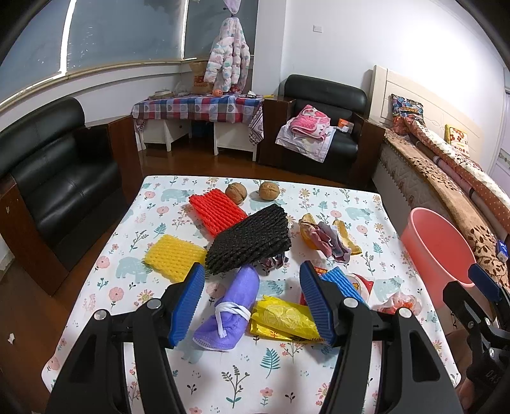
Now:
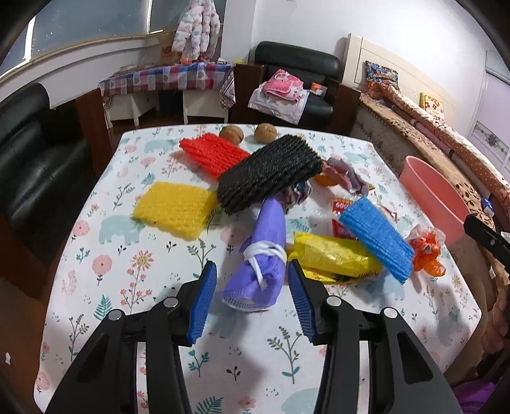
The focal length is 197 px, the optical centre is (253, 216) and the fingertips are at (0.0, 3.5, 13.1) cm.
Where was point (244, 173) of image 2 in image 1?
[228, 242]
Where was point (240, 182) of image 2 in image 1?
[222, 250]
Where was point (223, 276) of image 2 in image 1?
[201, 320]
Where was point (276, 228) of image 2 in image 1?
[244, 292]
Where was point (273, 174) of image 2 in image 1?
[246, 249]
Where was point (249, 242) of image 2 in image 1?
[221, 300]
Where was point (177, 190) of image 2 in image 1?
[178, 246]
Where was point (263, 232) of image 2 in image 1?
[232, 295]
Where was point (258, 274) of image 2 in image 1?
[220, 326]
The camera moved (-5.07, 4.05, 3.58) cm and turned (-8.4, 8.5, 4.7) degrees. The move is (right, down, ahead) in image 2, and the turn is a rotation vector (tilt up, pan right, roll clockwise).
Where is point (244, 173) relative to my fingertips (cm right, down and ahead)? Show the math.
Same point in image 1: (228, 242)
Lens distortion: small
With the camera's turn undone = (228, 242) rotated by (8.4, -8.5, -4.7) degrees = (199, 217)
Parallax in x = 199 − 244 = -45 px
Pixels from centre = 199 − 253 = -54 px
Depth = (focal length × move right − pixels from centre × move ahead) ÷ parallax = (197 × (-5.07) − (-54) × 3.58) ÷ (-45) = (-998.79 − (-193.32)) ÷ (-45) = -805.47 ÷ (-45) = 17.9 cm
Right of the camera = (x − centre x) × depth ÷ focal length = (244 − 253) × 17.9 ÷ 197 = -0.8 cm
Down from the camera = (y − centre y) × depth ÷ focal length = (173 − 216) × 17.9 ÷ 197 = -3.9 cm
Offset = (right, down, depth) − fingertips = (-0.8, -3.9, 17.9) − (0.0, 3.5, 13.1) = (-0.8, -7.4, 4.8) cm
Between the fingers? no
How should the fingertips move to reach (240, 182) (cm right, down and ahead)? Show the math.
Same point in image 1: (222, 250)
Lens distortion: small
With the camera's turn undone = (222, 250) rotated by (8.4, -8.5, -4.7) degrees = (194, 225)
Parallax in x = 194 − 240 = -46 px
Pixels from centre = 194 − 253 = -59 px
Depth = (focal length × move right − pixels from centre × move ahead) ÷ parallax = (197 × (-5.07) − (-59) × 3.58) ÷ (-46) = (-998.79 − (-211.22)) ÷ (-46) = -787.57 ÷ (-46) = 17.1 cm
Right of the camera = (x − centre x) × depth ÷ focal length = (240 − 253) × 17.1 ÷ 197 = -1.1 cm
Down from the camera = (y − centre y) × depth ÷ focal length = (182 − 216) × 17.1 ÷ 197 = -3.0 cm
Offset = (right, down, depth) − fingertips = (-1.1, -3.0, 17.1) − (0.0, 3.5, 13.1) = (-1.1, -6.5, 4.0) cm
Between the fingers? no
